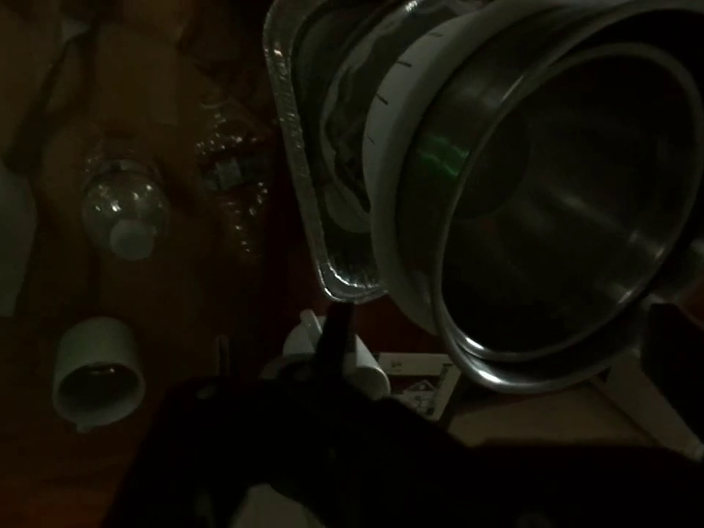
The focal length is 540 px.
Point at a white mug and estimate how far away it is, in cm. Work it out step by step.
Pixel: (97, 394)
Endpoints: (82, 321), (105, 424)
Apparent size = sqrt((105 - 82)^2 + (424 - 321)^2) = 106 px
True size: about 11.2 cm
Distance = focal length * true size / apparent size = 540 * 11.2 / 106 = 57.1 cm
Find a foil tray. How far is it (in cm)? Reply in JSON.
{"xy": [313, 28], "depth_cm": 37.2}
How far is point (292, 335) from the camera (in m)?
0.517
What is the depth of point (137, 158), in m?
0.484
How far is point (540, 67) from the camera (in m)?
0.265
